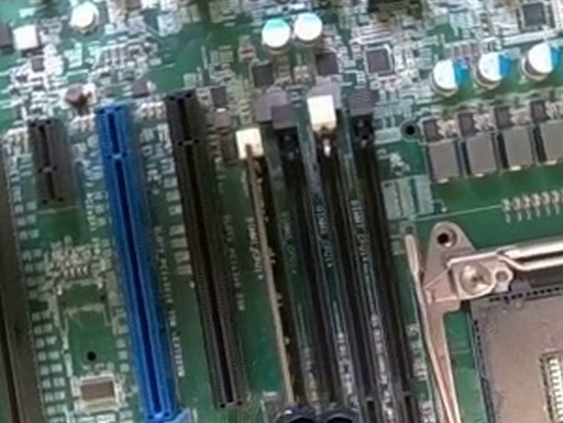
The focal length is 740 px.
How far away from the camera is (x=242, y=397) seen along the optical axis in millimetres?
203

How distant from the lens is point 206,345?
20.1cm

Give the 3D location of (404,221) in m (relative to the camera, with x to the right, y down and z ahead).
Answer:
(0.035, 0.003, 0.211)

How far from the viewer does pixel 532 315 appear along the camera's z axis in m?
0.206

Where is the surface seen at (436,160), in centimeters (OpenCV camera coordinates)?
(4.3, -1.4, 20.6)

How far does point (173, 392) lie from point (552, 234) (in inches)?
4.56

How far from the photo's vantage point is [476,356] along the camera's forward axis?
0.679ft

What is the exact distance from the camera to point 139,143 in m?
0.216

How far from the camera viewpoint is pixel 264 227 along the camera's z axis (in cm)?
20.9

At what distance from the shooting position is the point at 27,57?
0.219 m

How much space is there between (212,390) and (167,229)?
48mm

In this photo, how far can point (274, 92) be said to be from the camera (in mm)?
209

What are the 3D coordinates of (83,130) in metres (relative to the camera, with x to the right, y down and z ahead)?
(-0.059, -0.024, 0.217)

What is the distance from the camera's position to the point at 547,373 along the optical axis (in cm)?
20.6

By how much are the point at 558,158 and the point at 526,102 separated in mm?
19

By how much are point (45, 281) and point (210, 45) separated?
0.278 ft

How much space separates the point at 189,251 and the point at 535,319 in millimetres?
98

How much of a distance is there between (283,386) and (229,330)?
2.4 centimetres
